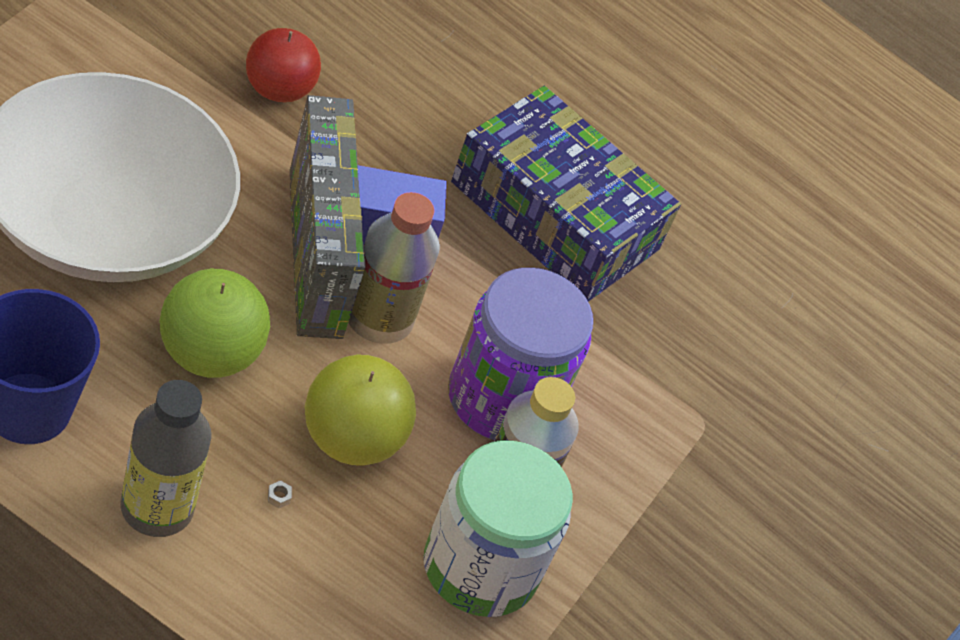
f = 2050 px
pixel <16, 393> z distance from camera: 139 cm
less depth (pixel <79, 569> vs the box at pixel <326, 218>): The box at pixel <326, 218>
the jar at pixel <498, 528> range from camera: 138 cm
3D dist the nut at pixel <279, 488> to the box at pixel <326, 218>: 21 cm
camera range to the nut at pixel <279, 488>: 148 cm
